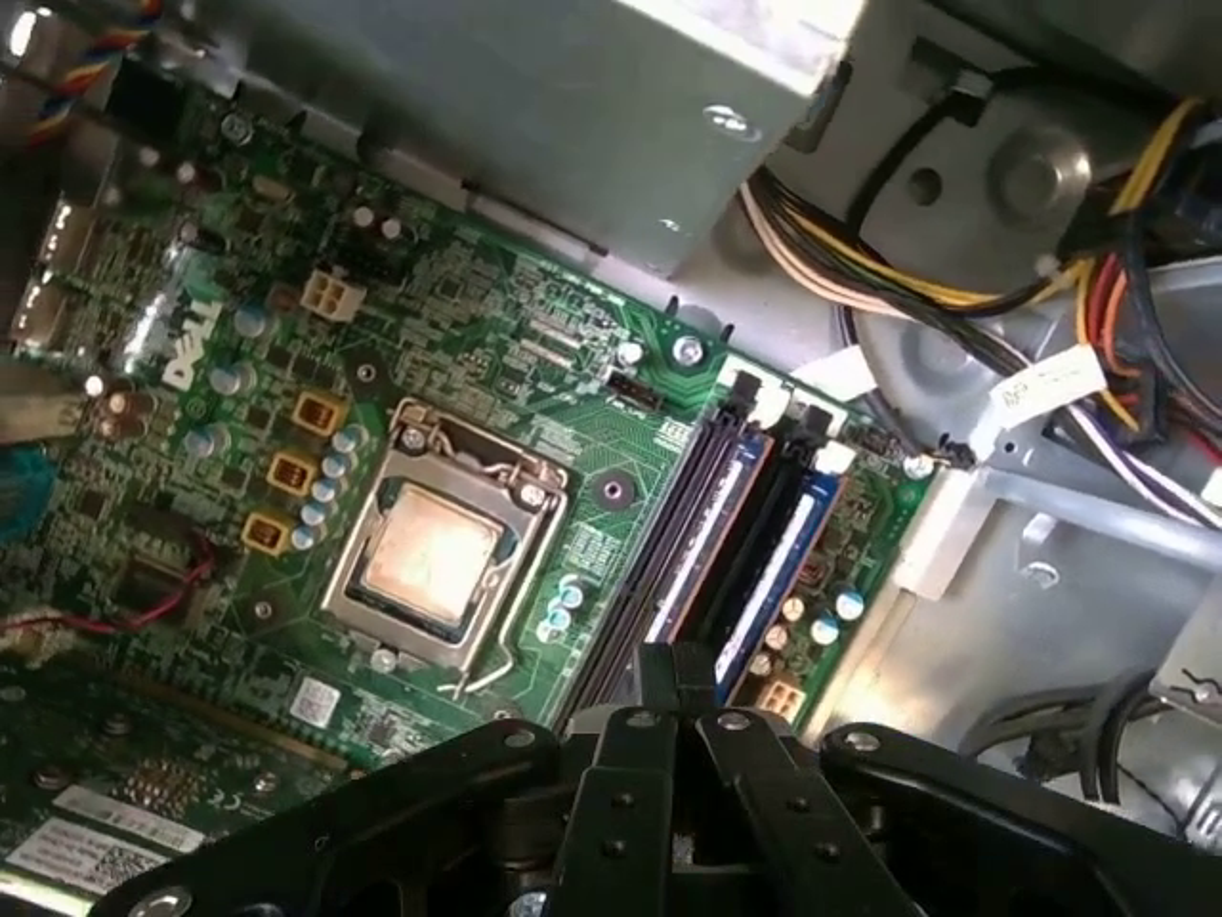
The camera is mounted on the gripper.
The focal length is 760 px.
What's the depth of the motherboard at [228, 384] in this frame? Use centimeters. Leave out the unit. 19.7
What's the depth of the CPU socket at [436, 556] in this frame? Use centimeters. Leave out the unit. 20.9
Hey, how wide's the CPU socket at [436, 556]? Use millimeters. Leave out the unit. 51
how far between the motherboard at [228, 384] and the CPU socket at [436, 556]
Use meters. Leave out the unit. 0.071
